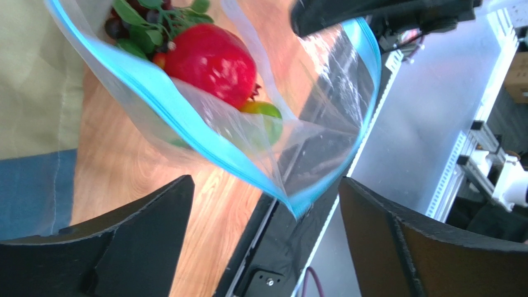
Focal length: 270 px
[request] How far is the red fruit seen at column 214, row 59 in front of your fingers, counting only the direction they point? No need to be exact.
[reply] 4 inches
